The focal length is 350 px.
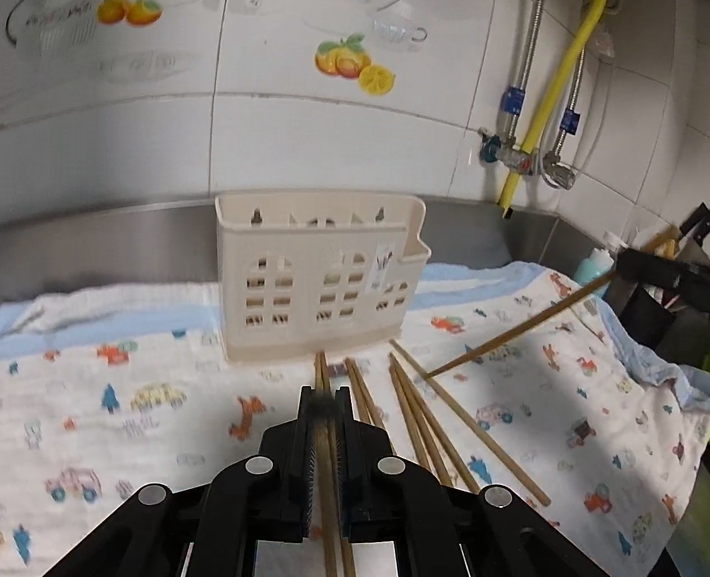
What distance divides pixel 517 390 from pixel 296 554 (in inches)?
11.32

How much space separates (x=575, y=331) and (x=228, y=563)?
0.575 m

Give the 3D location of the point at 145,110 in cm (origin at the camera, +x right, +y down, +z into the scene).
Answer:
(-19.7, -17.8, 26.0)

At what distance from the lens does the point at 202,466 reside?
8.41 inches

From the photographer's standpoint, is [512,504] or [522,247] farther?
[522,247]

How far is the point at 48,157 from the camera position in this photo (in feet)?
0.745

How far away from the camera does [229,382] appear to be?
0.285 metres

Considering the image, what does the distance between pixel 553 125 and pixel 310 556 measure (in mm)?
655

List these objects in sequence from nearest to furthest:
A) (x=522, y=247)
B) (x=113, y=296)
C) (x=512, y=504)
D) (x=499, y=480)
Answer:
(x=512, y=504)
(x=499, y=480)
(x=113, y=296)
(x=522, y=247)

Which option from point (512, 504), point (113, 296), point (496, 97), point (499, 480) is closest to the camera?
point (512, 504)

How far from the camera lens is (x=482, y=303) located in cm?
48.3

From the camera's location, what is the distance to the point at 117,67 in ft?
0.718

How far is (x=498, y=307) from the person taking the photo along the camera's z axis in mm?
483

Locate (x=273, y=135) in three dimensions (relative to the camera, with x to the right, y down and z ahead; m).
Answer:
(-0.085, -0.165, 0.340)

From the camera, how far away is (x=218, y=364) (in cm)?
29.9

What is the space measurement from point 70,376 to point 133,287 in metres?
0.119

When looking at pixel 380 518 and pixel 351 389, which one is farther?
pixel 351 389

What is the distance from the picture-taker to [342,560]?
0.590 ft

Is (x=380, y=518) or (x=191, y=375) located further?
(x=191, y=375)

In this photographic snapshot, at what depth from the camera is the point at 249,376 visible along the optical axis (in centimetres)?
29.6

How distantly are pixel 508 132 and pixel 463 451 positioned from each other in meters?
0.417

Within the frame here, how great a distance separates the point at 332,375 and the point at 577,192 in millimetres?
619

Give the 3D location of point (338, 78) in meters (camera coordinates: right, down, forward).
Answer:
(-0.014, -0.230, 0.329)
